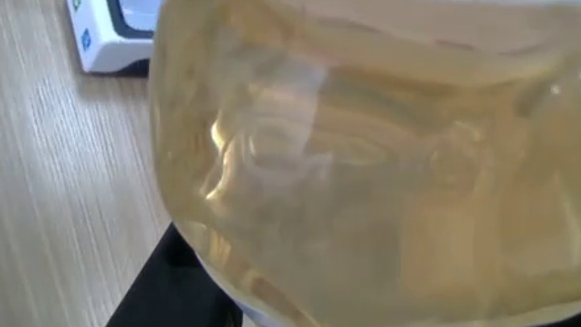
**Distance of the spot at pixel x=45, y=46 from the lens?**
41.7 cm.

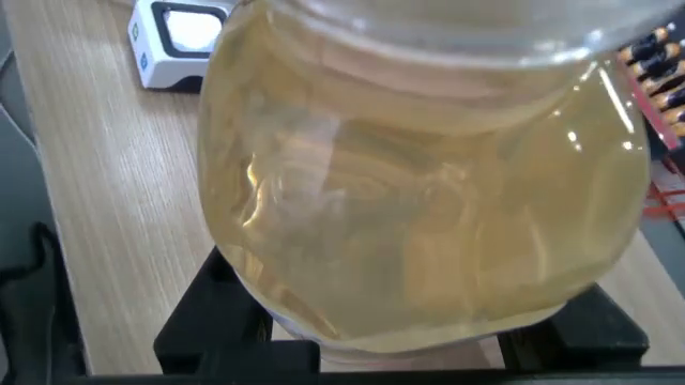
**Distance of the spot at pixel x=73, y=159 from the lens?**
34.8 cm.

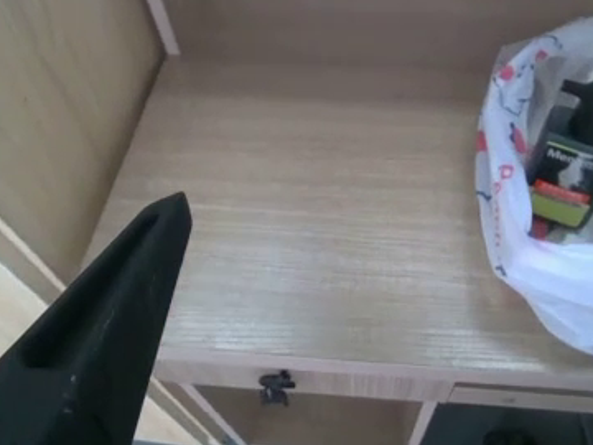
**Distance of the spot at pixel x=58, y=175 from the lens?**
47.7 cm.

